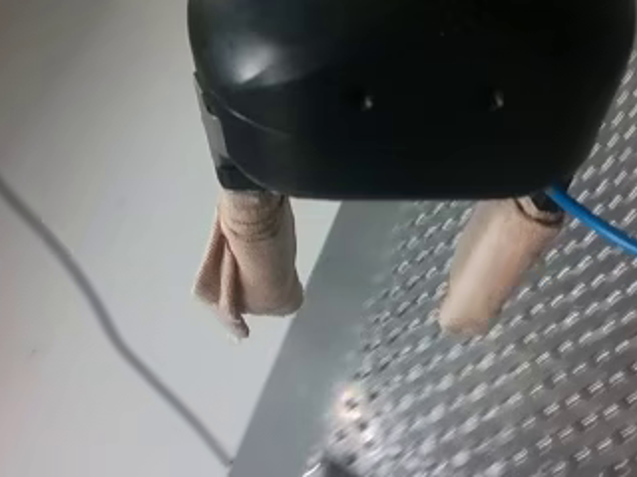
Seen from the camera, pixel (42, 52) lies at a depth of 0.687 meters.
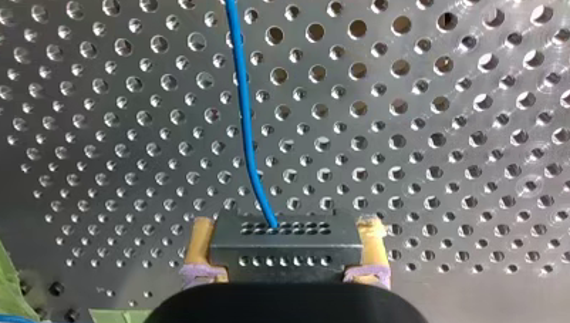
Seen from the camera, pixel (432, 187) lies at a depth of 0.242 meters.
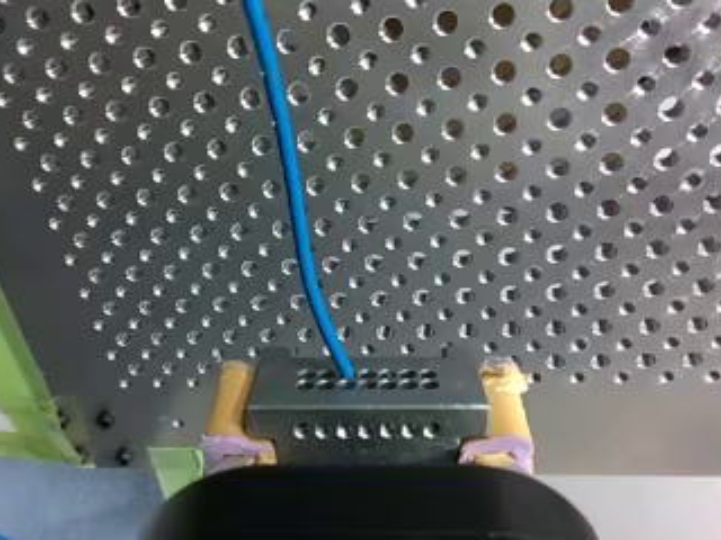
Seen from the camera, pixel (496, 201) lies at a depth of 0.285 meters.
